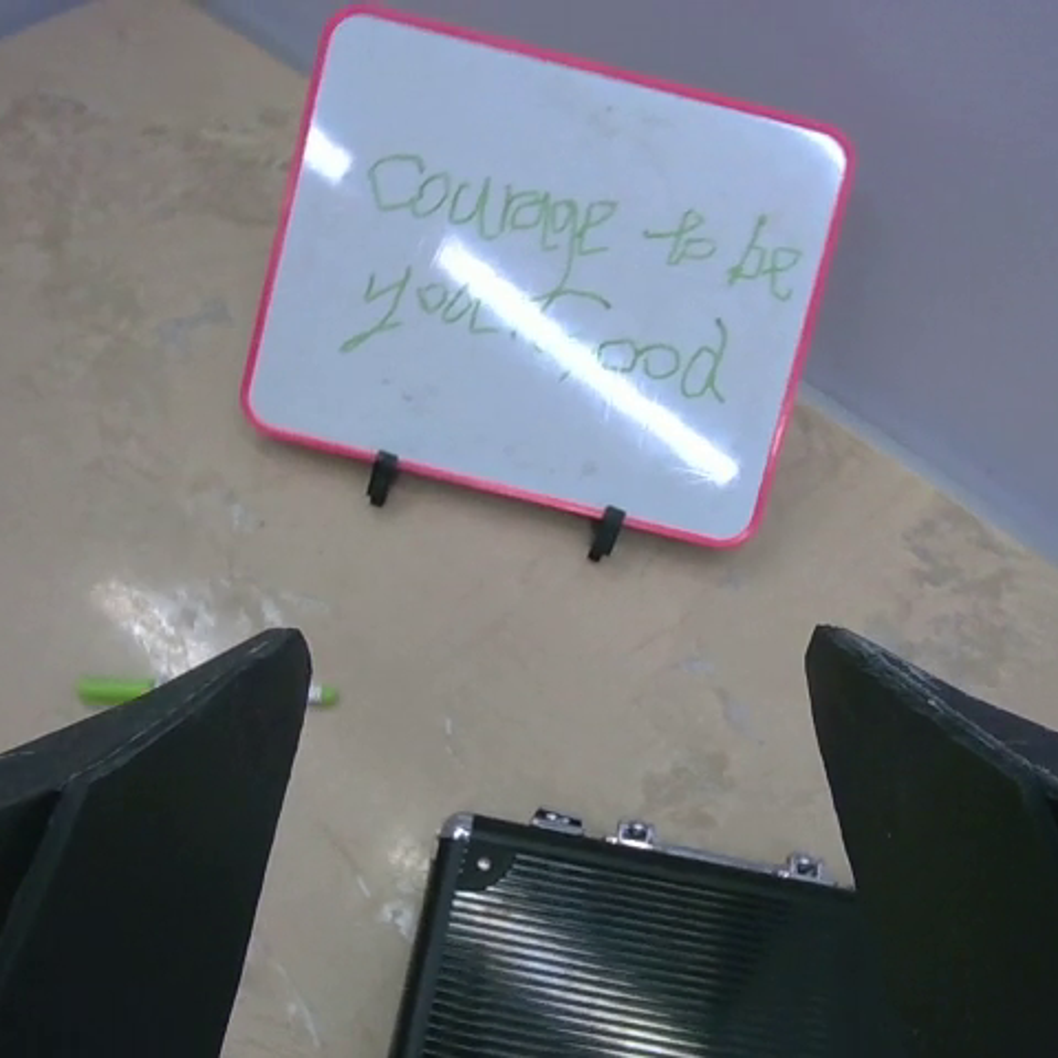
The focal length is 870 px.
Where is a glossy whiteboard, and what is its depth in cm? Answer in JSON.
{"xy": [549, 265], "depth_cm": 55.6}
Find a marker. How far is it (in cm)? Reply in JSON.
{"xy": [102, 688], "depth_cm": 48.8}
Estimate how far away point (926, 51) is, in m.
0.493
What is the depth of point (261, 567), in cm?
54.2
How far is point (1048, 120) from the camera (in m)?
0.482
